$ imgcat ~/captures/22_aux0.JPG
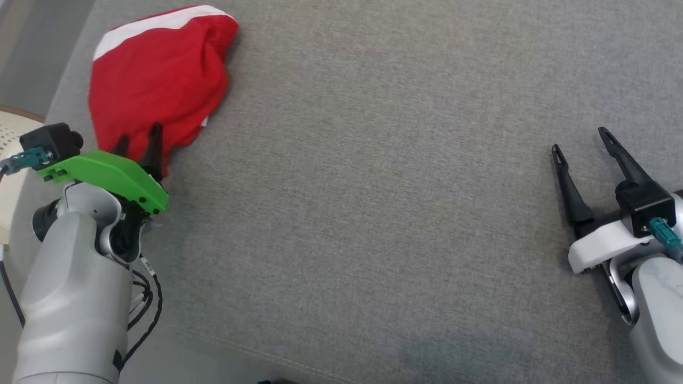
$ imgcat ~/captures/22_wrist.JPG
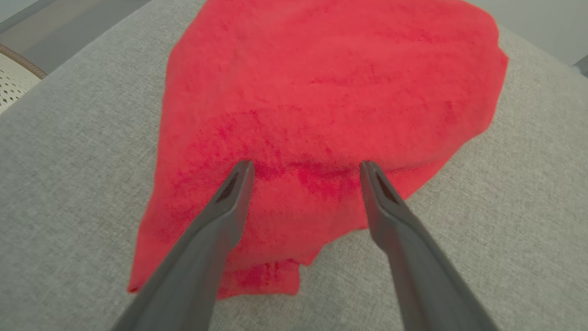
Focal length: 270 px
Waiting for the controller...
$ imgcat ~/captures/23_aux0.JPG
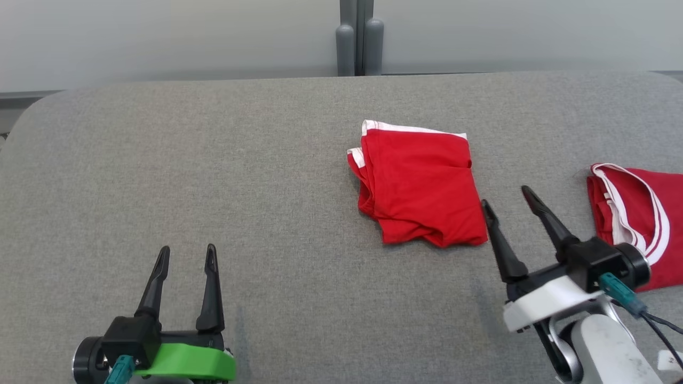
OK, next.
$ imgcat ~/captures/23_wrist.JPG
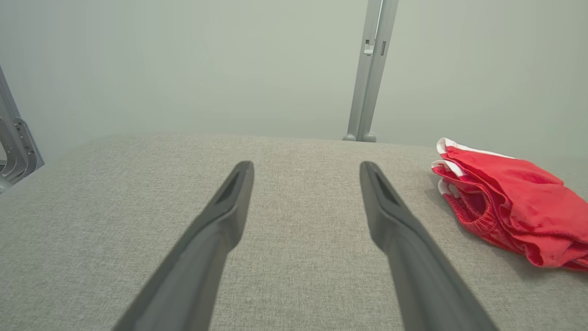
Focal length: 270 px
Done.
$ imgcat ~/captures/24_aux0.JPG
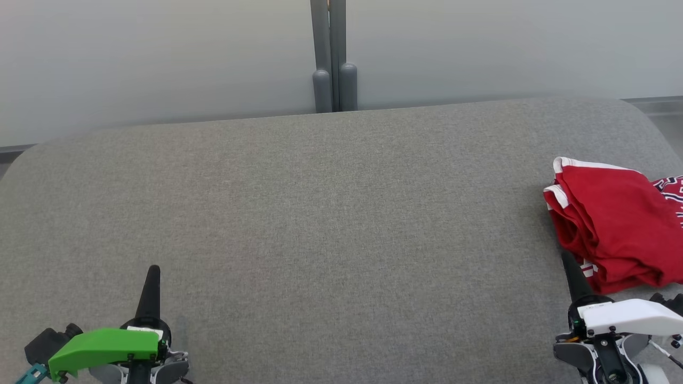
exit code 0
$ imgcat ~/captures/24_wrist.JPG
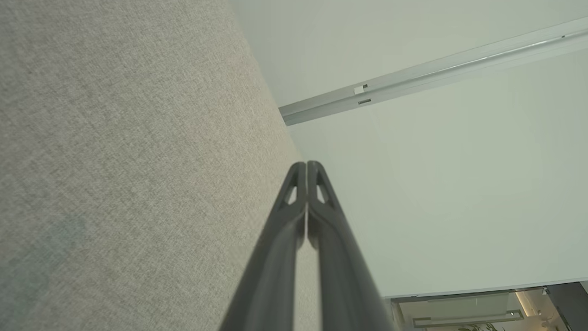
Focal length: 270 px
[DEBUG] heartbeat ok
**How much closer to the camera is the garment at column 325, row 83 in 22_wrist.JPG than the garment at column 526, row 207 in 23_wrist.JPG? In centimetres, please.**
12.5 cm

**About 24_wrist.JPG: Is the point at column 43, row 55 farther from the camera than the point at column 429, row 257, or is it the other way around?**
The point at column 429, row 257

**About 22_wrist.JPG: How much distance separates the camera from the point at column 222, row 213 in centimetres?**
Roughly 8.0 cm

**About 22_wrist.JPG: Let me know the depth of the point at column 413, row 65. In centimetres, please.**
Roughly 11.8 cm

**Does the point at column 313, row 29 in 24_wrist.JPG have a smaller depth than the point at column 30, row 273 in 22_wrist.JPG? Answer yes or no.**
No

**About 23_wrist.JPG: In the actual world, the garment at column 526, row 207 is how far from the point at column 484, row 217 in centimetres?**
Roughly 3.6 cm

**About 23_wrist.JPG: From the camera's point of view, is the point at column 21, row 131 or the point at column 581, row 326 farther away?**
The point at column 21, row 131

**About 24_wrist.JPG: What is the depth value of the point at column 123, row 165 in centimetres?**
Roughly 15.3 cm

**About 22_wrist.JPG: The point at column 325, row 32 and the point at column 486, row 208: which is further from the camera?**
The point at column 486, row 208

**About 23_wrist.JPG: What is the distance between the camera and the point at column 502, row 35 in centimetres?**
Roughly 64.1 cm

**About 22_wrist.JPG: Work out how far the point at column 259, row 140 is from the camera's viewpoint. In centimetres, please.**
Roughly 10.2 cm

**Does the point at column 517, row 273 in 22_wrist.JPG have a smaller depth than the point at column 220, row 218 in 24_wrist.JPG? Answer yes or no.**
Yes

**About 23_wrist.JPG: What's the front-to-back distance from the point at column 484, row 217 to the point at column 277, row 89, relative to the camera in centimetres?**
Roughly 46.6 cm

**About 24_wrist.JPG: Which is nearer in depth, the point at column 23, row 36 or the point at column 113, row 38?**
The point at column 23, row 36

